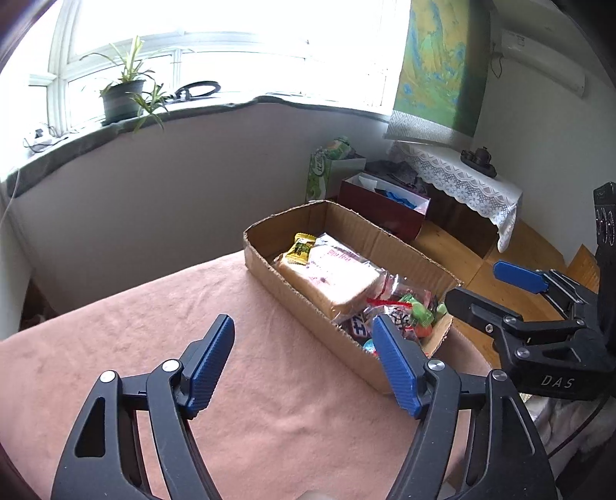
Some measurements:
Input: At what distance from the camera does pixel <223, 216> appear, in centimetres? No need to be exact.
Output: About 78 centimetres.
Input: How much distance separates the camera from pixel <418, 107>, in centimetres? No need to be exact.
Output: Estimated at 96 centimetres.
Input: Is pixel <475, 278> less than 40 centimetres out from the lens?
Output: no
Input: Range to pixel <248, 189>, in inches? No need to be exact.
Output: 31 inches from the camera.
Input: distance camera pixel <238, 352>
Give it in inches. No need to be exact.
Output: I'd estimate 9 inches.
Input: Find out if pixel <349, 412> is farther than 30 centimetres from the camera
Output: no
